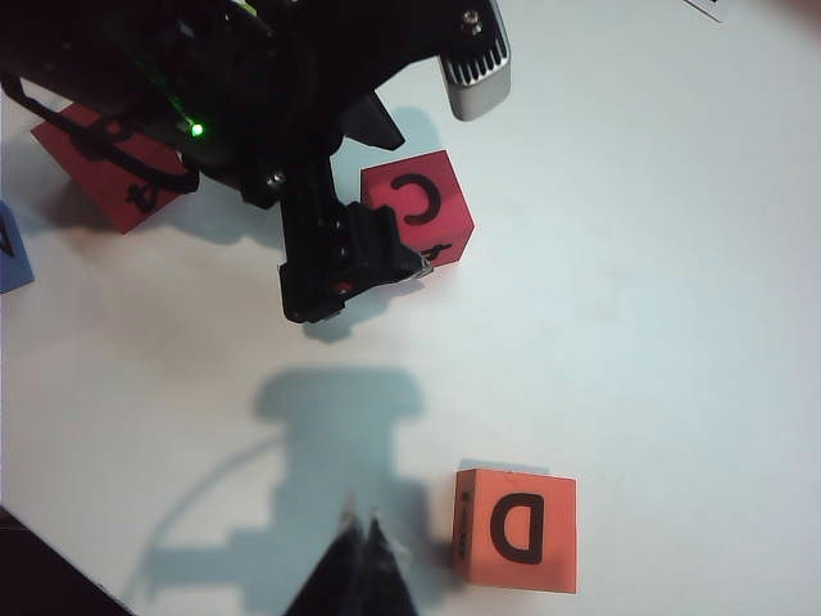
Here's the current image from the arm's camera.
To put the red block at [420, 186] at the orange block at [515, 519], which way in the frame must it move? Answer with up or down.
down
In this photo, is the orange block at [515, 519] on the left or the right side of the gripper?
right
